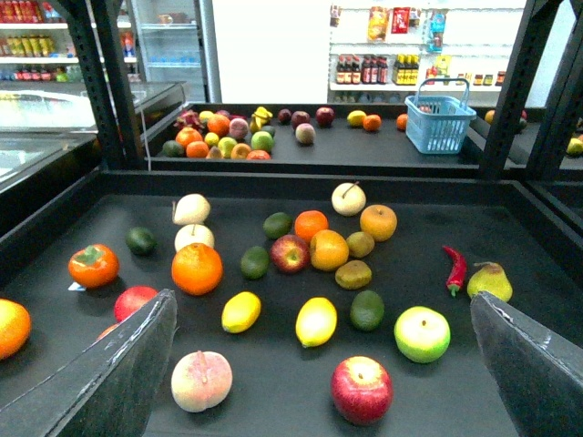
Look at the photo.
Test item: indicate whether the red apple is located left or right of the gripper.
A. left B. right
B
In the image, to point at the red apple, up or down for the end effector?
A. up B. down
B
